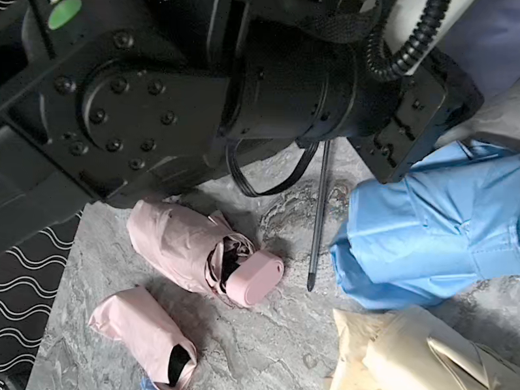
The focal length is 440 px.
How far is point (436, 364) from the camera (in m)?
0.265
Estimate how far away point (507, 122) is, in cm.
31.7
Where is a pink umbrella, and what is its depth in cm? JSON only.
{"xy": [198, 247], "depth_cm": 40.9}
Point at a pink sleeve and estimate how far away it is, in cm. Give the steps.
Location: (144, 328)
Edges: (107, 297), (193, 378)
Size in the image = sqrt((193 - 107)^2 + (378 - 297)^2) = 118 px
Physical size ≈ 13.0 cm
Depth = focal length * physical size / size in the image = 440 * 13.0 / 118 = 48.5 cm
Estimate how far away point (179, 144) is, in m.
0.176
